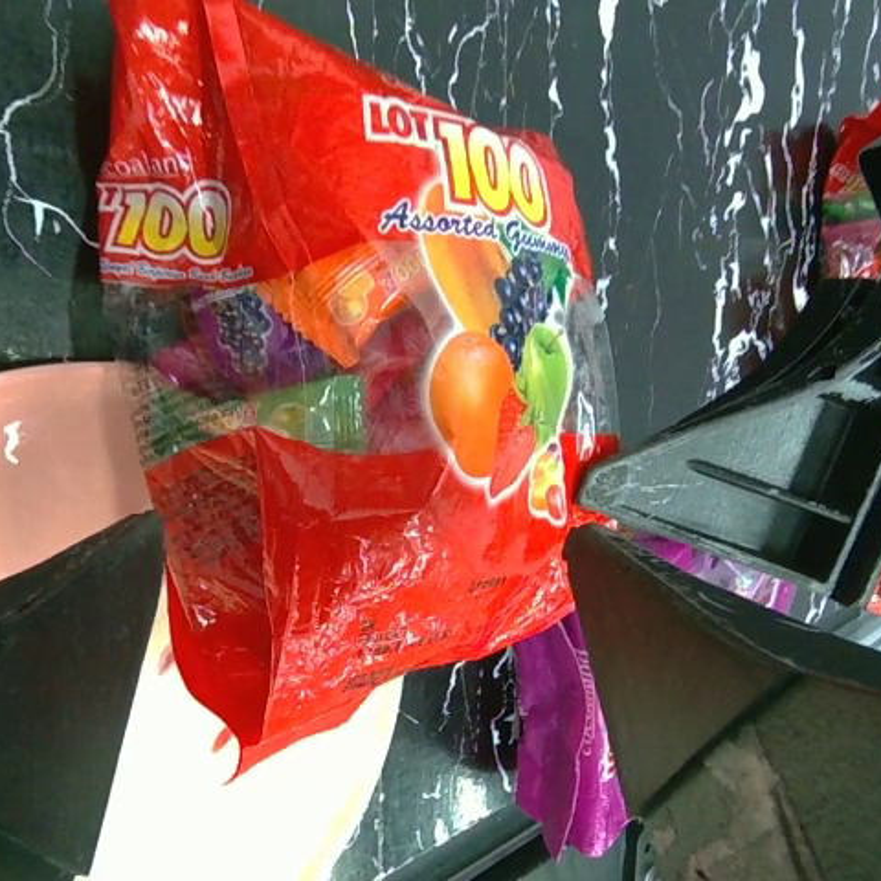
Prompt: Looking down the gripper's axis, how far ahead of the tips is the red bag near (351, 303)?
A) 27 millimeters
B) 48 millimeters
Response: B

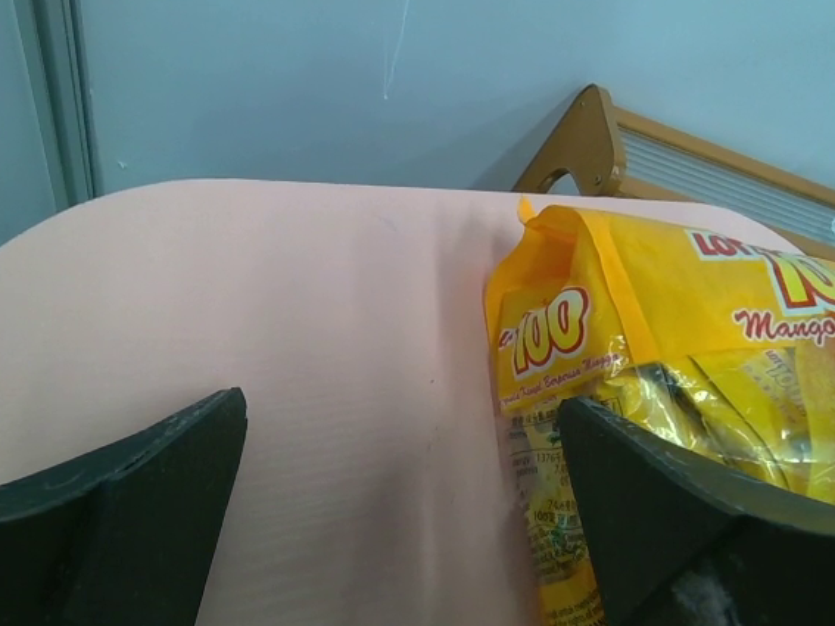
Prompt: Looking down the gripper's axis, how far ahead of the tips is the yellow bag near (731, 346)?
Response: 8 millimeters

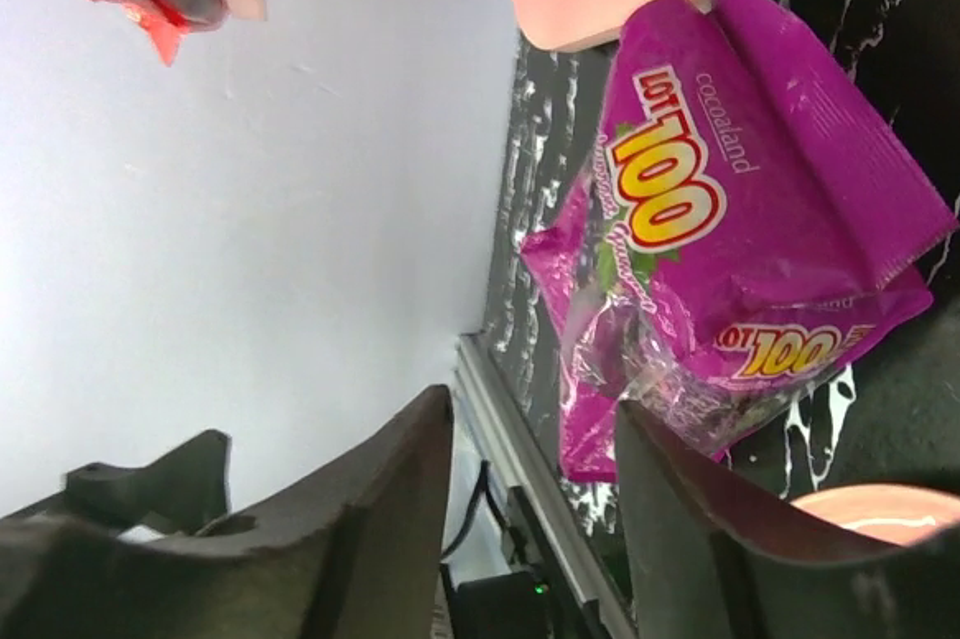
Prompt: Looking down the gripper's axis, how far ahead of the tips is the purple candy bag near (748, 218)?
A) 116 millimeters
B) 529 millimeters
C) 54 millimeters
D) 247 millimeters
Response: C

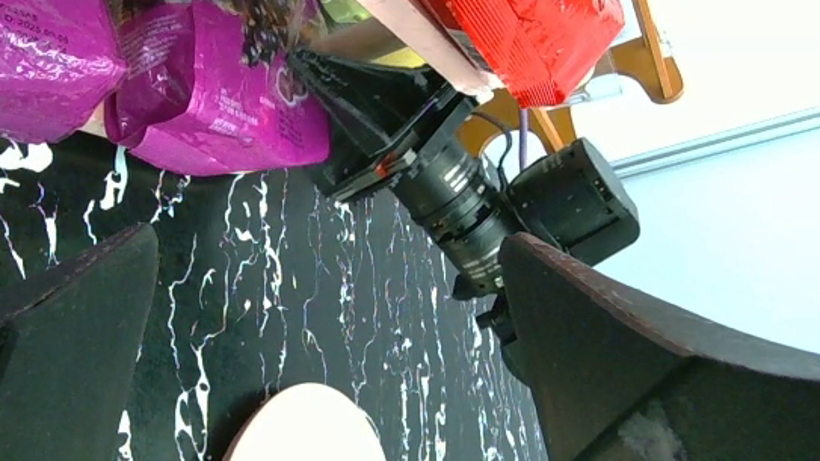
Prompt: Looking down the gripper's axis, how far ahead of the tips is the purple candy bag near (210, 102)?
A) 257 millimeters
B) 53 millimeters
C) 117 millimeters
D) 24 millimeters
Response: C

